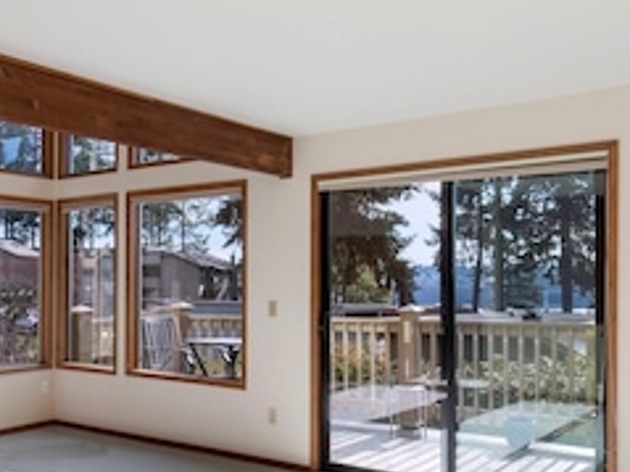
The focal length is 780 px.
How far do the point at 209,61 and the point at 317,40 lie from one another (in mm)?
555

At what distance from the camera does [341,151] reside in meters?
5.22

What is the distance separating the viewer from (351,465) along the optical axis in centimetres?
512

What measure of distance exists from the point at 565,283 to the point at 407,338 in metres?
0.99

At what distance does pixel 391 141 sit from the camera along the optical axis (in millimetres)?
5022

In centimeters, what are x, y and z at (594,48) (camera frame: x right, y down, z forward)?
(119, -81, 369)

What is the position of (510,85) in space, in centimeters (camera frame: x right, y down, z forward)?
(97, -77, 429)

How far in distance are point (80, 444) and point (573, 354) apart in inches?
137

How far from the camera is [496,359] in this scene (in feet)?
15.5

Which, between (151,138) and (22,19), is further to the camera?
(151,138)

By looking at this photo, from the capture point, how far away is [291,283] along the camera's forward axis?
17.5 feet

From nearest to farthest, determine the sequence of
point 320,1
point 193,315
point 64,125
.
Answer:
point 320,1, point 64,125, point 193,315

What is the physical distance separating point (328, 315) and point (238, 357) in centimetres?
82

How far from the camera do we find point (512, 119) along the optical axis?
183 inches

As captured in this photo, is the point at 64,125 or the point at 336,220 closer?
the point at 64,125

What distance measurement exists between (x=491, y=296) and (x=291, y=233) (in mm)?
1396

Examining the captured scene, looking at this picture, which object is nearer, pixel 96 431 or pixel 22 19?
pixel 22 19

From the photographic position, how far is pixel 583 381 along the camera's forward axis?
4465 mm

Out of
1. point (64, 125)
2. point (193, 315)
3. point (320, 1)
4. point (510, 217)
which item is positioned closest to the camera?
point (320, 1)

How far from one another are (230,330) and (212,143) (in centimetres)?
164

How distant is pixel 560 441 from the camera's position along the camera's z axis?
458 centimetres

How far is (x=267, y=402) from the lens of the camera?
5395 mm

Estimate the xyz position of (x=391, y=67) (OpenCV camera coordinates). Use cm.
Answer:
(33, -79, 383)
